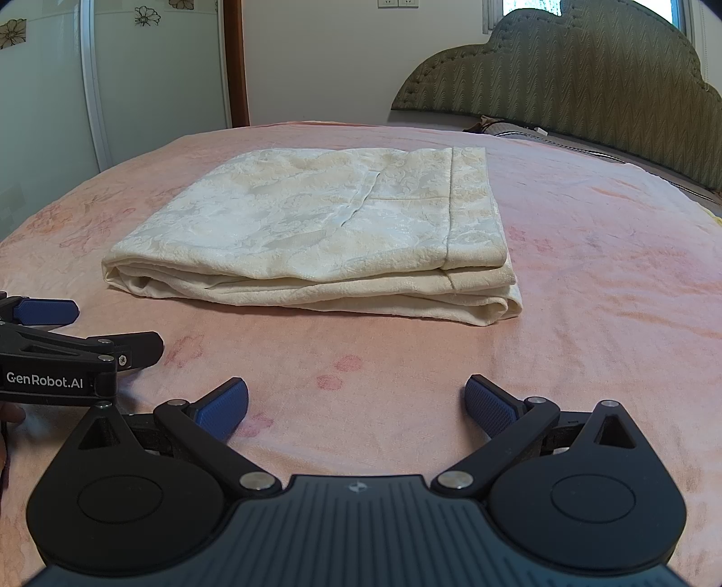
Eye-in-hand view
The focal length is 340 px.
dist point (221, 258) to point (647, 316) in inches? Number only. Answer: 11.5
How far into the scene is point (303, 59), counting from the camera in inches? Number only. Answer: 53.0
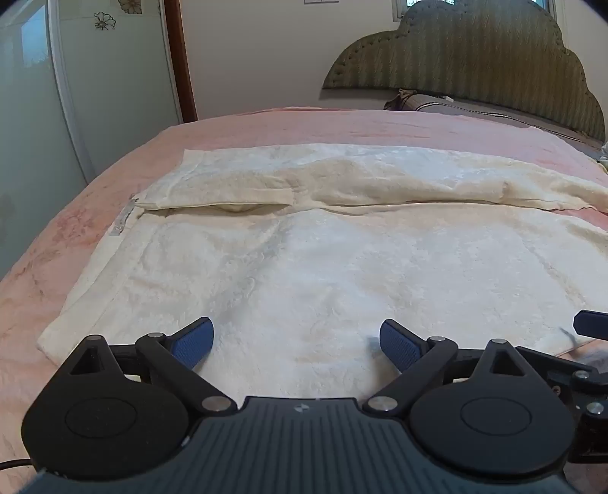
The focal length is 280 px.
dist point (227, 218) to point (274, 310) in inches? Number only. Answer: 5.9
How far into the scene is point (227, 218), counting from the camera in inches? Number only. Answer: 12.2
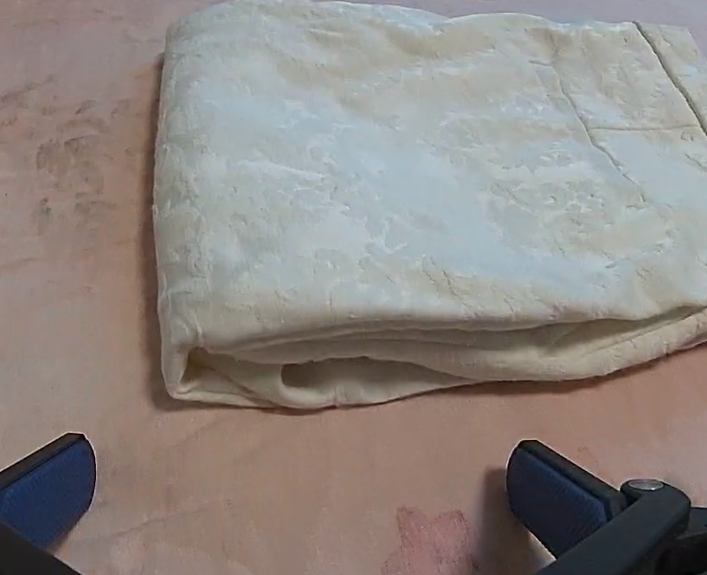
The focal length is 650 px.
dist point (72, 467) to point (607, 343) in inches? Number only. Answer: 6.2
How far into the scene is point (68, 385), counting from the camera in inches? Number only. Answer: 6.9
